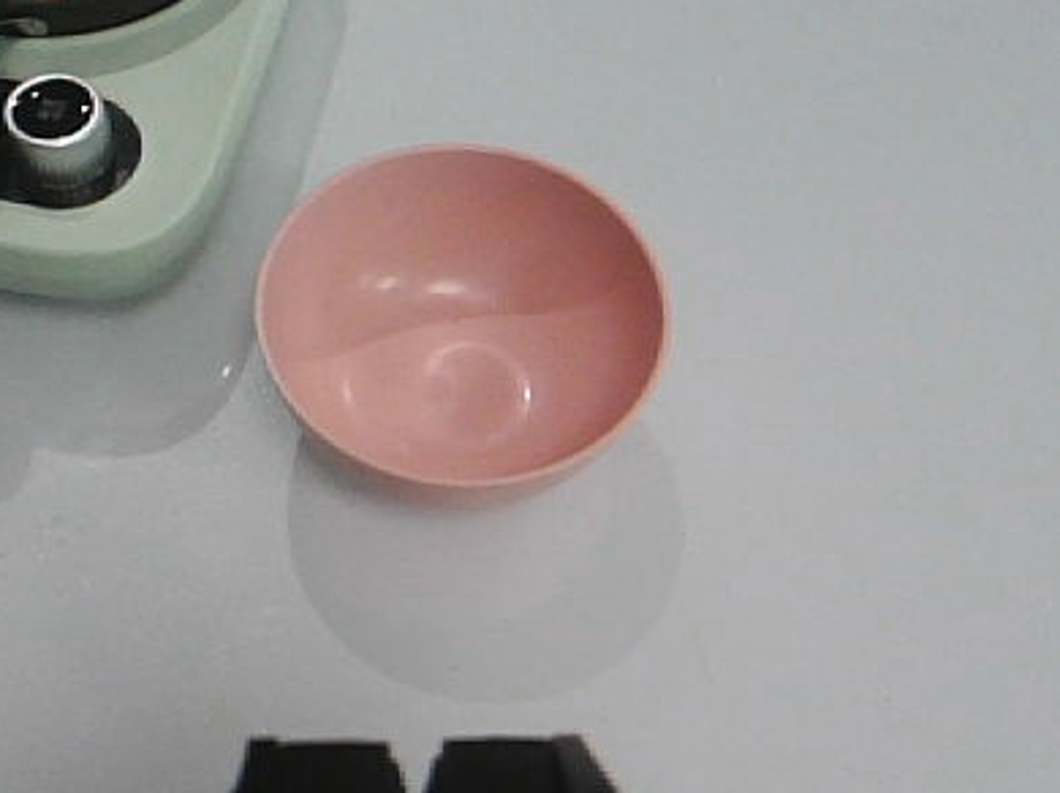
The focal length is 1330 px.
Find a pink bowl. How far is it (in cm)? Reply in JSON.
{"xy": [463, 313], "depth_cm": 47.2}
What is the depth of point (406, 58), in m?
0.560
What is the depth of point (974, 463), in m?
0.475
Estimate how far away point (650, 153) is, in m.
0.539
